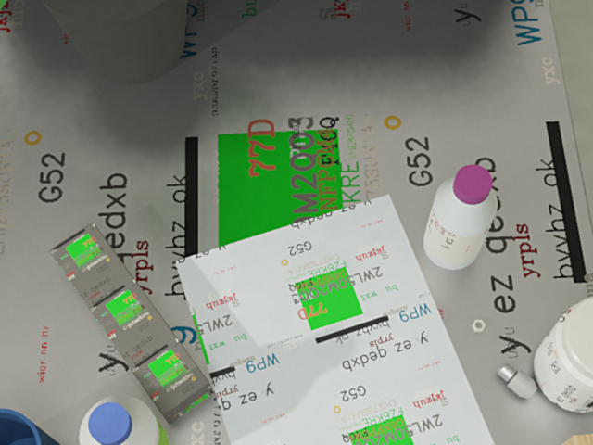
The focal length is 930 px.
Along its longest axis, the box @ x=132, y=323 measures 0.186 metres.
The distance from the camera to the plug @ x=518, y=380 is 0.786 metres.
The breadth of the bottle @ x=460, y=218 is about 0.050 metres.
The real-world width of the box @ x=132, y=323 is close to 0.046 metres.
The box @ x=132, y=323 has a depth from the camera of 0.791 metres.
